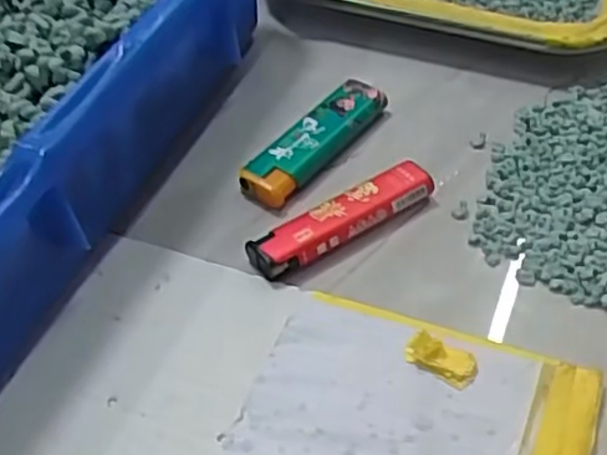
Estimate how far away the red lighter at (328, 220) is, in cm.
30.2
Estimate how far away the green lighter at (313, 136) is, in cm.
33.1
